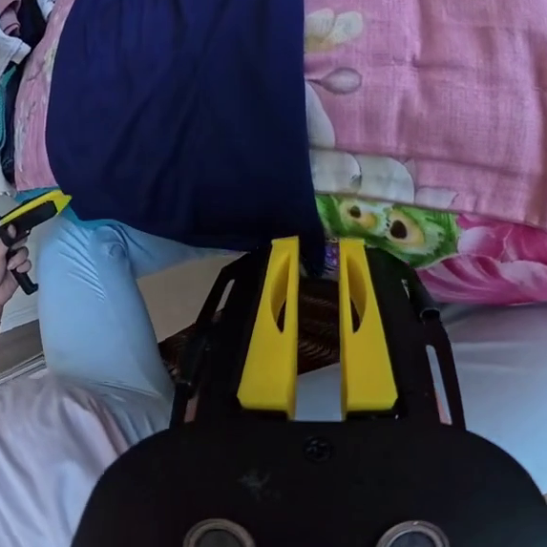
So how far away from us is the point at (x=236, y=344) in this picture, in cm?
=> The camera is 7.8 centimetres from the point at (x=236, y=344).
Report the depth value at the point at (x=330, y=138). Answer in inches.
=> Roughly 4.8 inches.
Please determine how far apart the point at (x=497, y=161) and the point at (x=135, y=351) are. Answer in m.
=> Approximately 0.453 metres.
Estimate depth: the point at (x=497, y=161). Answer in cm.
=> 8.3 centimetres, roughly.
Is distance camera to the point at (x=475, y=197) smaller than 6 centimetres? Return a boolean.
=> False
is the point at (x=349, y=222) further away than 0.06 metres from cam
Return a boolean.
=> True
